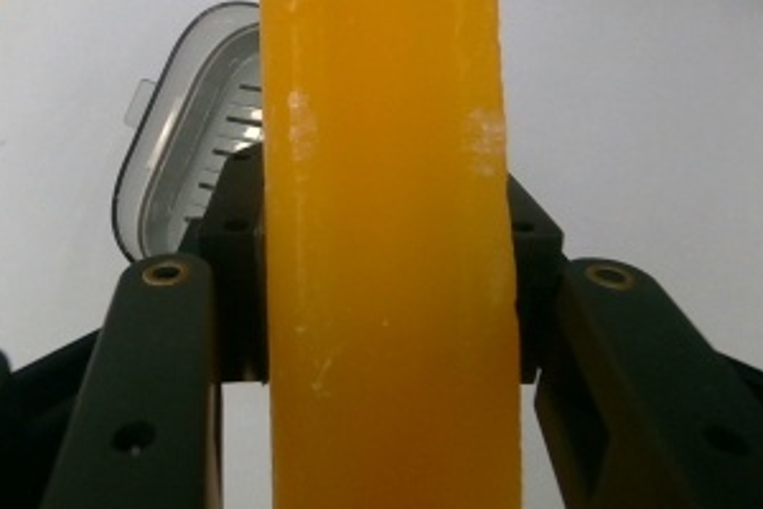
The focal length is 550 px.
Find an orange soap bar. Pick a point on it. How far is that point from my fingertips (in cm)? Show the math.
Where the fingertips would meet: at (345, 180), depth ≈ 10.8 cm
Orange soap bar: at (392, 349), depth ≈ 7.5 cm
Forward = object depth - fingertip depth = 7.5 - 10.8 = -3.3 cm
Right of the fingertips ≈ 0.5 cm
Down from the fingertips ≈ 2.4 cm
Straight-line distance = √(forward² + right² + down²) = √((-3.3)² + 0.5² + 2.4²) = 4.1 cm
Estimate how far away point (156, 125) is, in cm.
22.5
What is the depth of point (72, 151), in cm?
29.0
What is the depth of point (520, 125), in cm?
26.2
